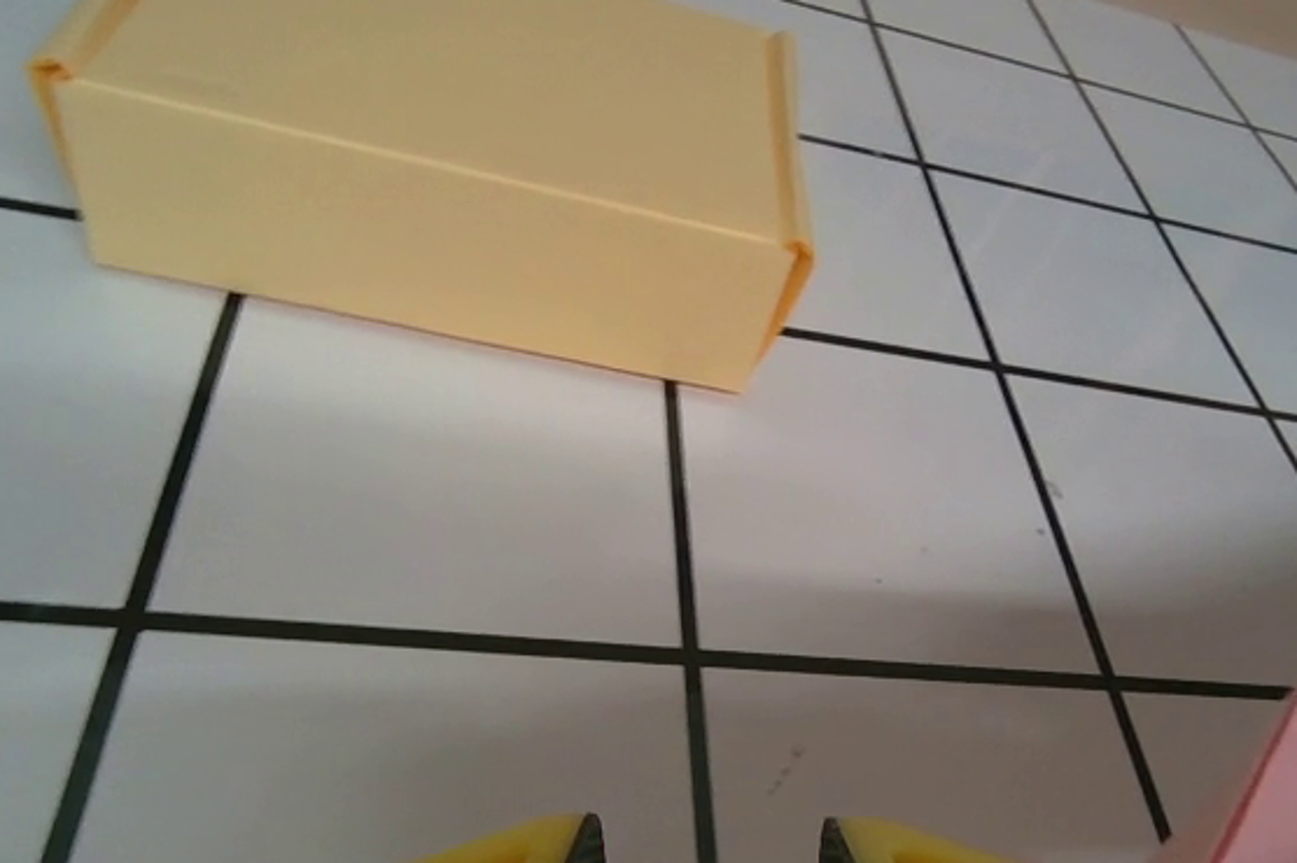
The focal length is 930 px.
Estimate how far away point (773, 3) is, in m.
0.37
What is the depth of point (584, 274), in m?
0.20
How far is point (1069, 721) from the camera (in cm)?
20.0
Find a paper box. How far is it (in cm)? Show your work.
Position in the image: (521, 155)
Edges: (41, 56), (807, 211)
Apparent size = √((807 − 41)² + (211 − 56)²) = 782 px
Physical size ≈ 15.1 cm
Distance from the camera = focal length × physical size / apparent size = 930 × 15.1 / 782 = 18.0 cm
